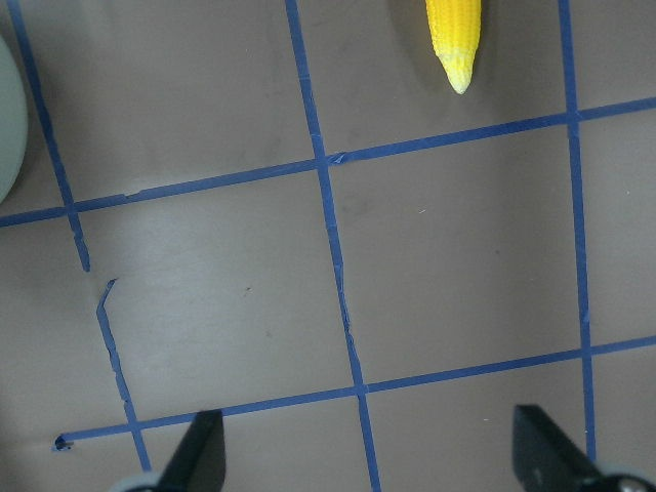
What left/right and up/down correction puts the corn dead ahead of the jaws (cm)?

right 8.5 cm / up 20.4 cm

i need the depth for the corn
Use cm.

38.3 cm

